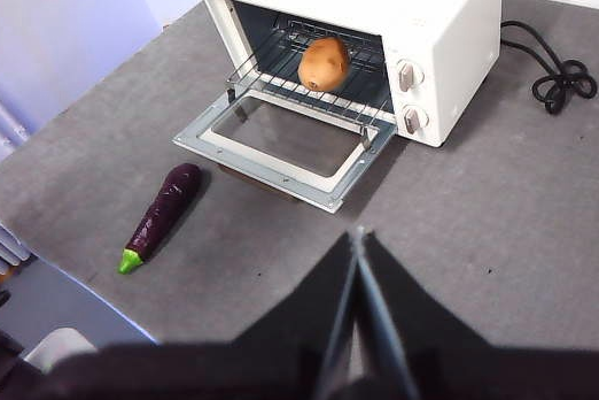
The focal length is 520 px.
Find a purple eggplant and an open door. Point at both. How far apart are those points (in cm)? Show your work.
Purple eggplant: at (163, 212), depth ~ 69.0 cm
Open door: at (284, 146), depth ~ 78.1 cm
Gap across the image ~ 17.0 cm
Depth gap = 78.1 - 69.0 = 9.1 cm
Total distance = sqrt(gap across the image**2 + depth gap**2) = sqrt(17.0**2 + 9.1**2) = 19.3 cm
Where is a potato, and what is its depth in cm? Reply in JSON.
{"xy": [323, 63], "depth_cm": 67.6}
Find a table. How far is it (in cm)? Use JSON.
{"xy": [502, 216], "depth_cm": 64.2}
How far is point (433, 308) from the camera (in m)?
0.091
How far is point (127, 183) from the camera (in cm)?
77.5
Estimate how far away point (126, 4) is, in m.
1.657
